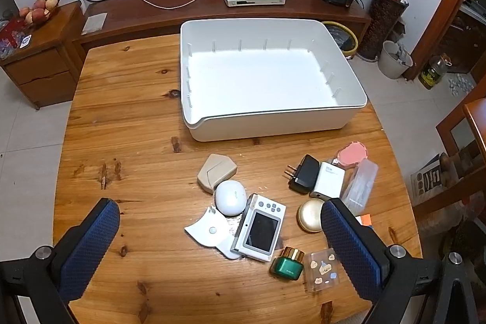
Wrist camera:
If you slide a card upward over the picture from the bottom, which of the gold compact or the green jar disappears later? the gold compact
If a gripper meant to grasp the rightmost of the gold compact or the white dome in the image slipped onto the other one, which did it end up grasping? the white dome
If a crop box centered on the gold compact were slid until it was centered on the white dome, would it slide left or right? left
